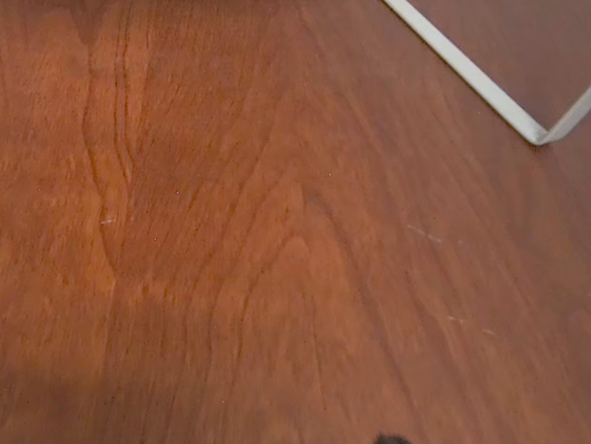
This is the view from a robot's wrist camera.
> depth of the surface at (454, 359)
[m]
0.208
> Is the surface at (159, 48) at a shallower depth than the surface at (418, 35)? Answer yes or no.
Yes
> Depth estimate for the surface at (268, 57), please. [m]
0.281
> Do you think the surface at (274, 16) or the surface at (479, 439) is closer to the camera?
surface at (479, 439)
> distance the surface at (257, 370) and the surface at (274, 16)
[m]
0.205
> distance from camera to the surface at (257, 370), in m?
0.182
> What's the distance between the surface at (454, 359) and the surface at (268, 57), in m?
0.165
